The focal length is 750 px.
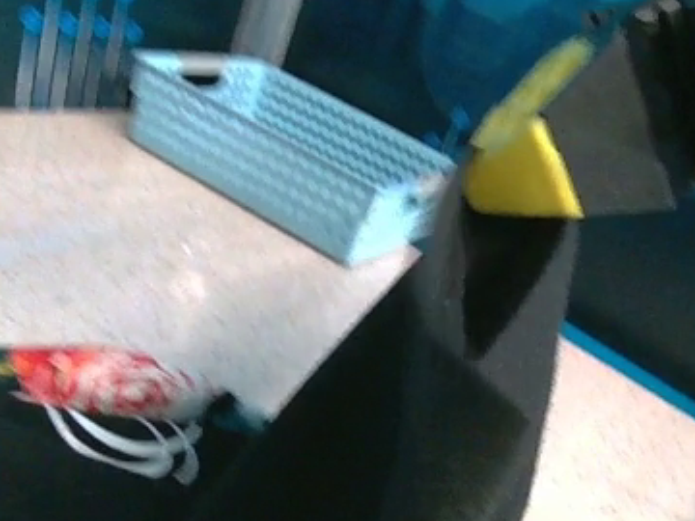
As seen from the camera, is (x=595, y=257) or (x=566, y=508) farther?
(x=595, y=257)

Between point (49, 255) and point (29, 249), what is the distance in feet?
0.041

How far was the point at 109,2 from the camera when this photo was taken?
776 mm

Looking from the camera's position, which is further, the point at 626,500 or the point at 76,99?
the point at 76,99

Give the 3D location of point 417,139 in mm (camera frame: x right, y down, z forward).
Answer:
(81, -135, 860)

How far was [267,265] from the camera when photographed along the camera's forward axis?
0.645 metres

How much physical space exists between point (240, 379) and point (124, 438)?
0.203 meters

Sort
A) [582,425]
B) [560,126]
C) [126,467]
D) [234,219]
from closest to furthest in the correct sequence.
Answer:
1. [560,126]
2. [126,467]
3. [582,425]
4. [234,219]

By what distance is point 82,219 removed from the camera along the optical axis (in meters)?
0.607

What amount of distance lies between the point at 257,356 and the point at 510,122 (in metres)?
0.310

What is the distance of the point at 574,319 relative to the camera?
78.2 cm

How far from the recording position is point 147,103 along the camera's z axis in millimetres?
756

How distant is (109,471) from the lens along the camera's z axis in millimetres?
278

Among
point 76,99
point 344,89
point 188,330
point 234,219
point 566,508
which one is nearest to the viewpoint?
point 566,508

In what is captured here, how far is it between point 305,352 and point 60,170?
11.12 inches

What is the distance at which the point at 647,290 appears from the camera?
73.3 centimetres

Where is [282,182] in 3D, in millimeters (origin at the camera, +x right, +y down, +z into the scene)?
(-57, -69, 700)

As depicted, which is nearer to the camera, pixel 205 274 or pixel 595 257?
pixel 205 274

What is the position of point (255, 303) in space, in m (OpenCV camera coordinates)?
(-0.069, 0.034, 0.583)

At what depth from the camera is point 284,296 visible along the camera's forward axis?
0.607 meters

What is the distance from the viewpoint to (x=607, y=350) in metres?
0.760

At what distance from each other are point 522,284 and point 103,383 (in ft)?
0.565

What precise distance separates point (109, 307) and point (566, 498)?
0.331 m
